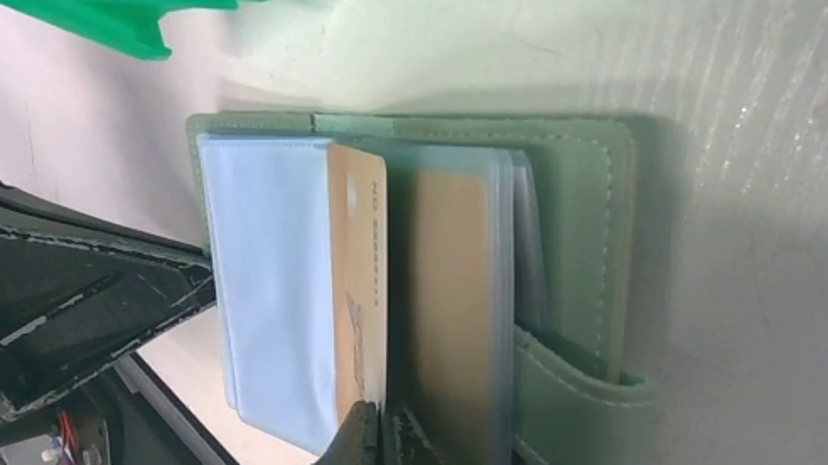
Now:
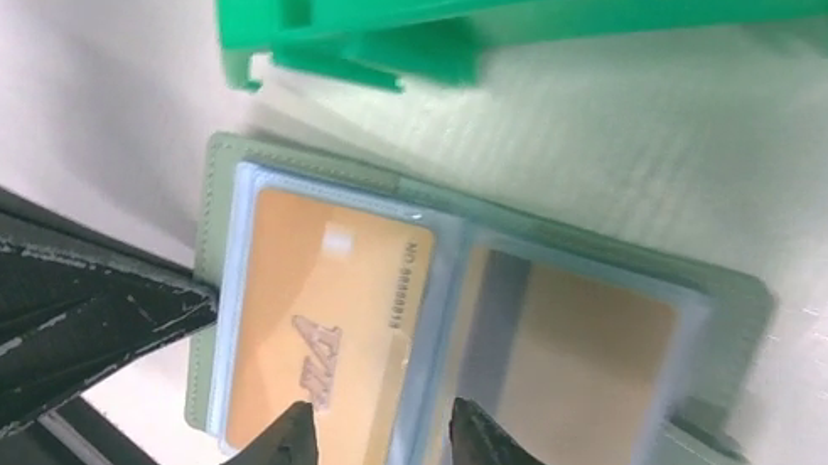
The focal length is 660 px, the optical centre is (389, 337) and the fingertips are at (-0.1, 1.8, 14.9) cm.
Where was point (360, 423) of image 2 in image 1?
[329, 375]
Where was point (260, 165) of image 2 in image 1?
[214, 134]
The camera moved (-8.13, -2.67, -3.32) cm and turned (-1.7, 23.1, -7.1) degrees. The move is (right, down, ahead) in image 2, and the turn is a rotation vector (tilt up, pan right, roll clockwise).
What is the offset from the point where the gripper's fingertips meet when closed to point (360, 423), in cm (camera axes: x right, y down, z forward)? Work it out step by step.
Same point in image 1: (329, 375)
Lens distortion: small
With the camera's turn undone = (329, 375) rotated by (1.7, -23.1, 7.1) degrees = (31, 332)
Disparity in x = 31 - 360 = -329 px
Pixels from centre = 31 - 389 = -358 px
Depth = (focal length × move right - pixels from centre × move ahead) / disparity = (660 × (-8.13) - (-358) × (-3.32)) / (-329) = (-5365.8 - 1188.56) / (-329) = -6554.36 / (-329) = 19.9 cm
Right of the camera = (x - centre x) × depth / focal length = (360 - 389) × 19.9 / 660 = -0.9 cm
Down from the camera = (y - centre y) × depth / focal length = (423 - 337) × 19.9 / 660 = 2.6 cm
Offset = (right, down, depth) - fingertips = (-0.9, 2.6, 19.9) - (-0.1, 1.8, 14.9) = (-0.8, 0.8, 5.0) cm
Between the fingers? no
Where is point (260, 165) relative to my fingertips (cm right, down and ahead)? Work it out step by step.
Same point in image 1: (214, 134)
Lens distortion: small
With the camera's turn undone = (214, 134) rotated by (1.7, -23.1, 7.1) degrees = (-91, 22)
Disparity in x = -91 - 260 = -351 px
Pixels from centre = -91 - 389 = -480 px
Depth = (focal length × move right - pixels from centre × move ahead) / disparity = (660 × (-8.13) - (-480) × (-3.32)) / (-351) = (-5365.8 - 1593.6) / (-351) = -6959.4 / (-351) = 19.8 cm
Right of the camera = (x - centre x) × depth / focal length = (260 - 389) × 19.8 / 660 = -3.9 cm
Down from the camera = (y - centre y) × depth / focal length = (165 - 337) × 19.8 / 660 = -5.2 cm
Offset = (right, down, depth) - fingertips = (-3.9, -5.2, 19.8) - (-0.1, 1.8, 14.9) = (-3.8, -7.0, 4.9) cm
Between the fingers? no
